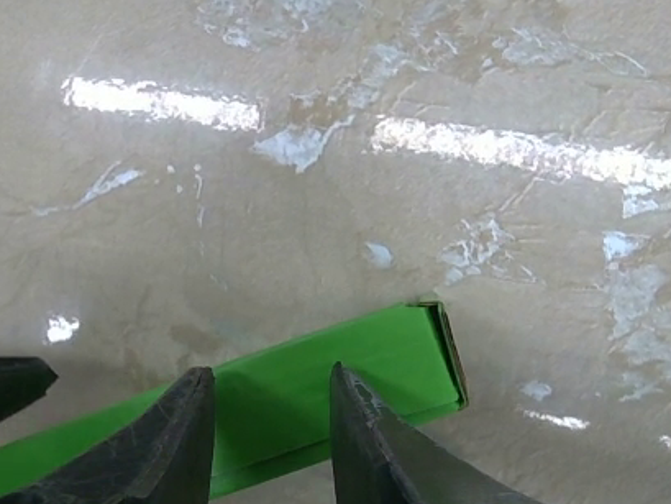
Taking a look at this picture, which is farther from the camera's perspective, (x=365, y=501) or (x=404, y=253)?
(x=404, y=253)

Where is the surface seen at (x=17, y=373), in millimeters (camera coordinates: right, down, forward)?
(-86, 33, 165)

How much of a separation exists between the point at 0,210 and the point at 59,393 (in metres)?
0.073

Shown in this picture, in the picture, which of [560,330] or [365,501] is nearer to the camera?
[365,501]

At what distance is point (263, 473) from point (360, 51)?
0.473ft

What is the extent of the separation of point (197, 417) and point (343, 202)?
0.126m

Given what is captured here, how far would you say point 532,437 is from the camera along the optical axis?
8.75 inches

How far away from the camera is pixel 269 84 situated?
22.8cm

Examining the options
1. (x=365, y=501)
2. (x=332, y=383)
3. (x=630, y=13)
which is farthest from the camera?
(x=630, y=13)

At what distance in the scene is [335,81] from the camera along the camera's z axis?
0.743ft

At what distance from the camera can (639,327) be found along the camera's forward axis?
219mm

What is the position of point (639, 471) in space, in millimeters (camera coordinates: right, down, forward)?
(101, 74, 219)

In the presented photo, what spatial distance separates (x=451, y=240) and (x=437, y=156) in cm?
2.8

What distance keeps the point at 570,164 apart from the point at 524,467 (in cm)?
10.2

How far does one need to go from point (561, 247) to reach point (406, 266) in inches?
2.01

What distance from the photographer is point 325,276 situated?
22.7 cm

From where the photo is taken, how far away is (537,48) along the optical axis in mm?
221

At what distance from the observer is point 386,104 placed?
22.5 cm

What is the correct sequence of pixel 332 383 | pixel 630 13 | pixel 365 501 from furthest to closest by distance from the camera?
pixel 630 13, pixel 332 383, pixel 365 501

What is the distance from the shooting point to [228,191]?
0.230 meters

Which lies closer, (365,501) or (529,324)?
(365,501)

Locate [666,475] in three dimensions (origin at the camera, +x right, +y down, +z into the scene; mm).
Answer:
(110, 74, 218)

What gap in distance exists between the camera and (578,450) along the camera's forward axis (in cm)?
22.1
